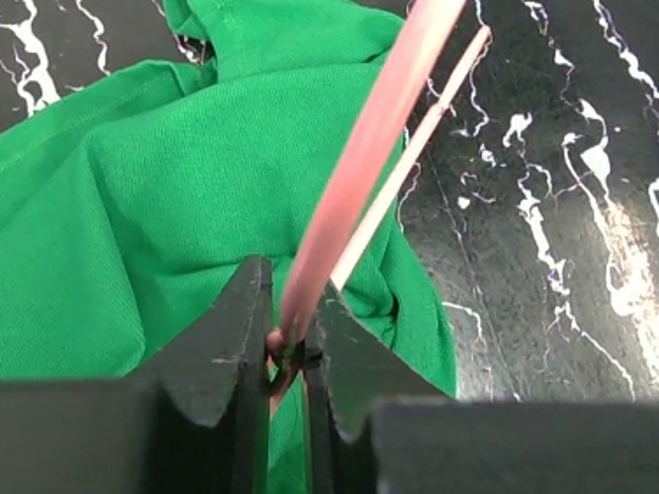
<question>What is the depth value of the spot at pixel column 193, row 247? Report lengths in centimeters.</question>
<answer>32.5 cm</answer>
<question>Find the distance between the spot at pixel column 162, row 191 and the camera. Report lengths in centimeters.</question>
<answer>32.5 cm</answer>
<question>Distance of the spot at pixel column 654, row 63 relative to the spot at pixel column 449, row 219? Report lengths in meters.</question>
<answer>0.153 m</answer>
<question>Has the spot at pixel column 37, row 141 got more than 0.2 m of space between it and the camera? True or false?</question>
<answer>true</answer>
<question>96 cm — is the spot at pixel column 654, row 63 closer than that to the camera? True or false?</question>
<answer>true</answer>
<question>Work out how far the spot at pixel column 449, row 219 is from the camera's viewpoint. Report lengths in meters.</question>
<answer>0.377 m</answer>
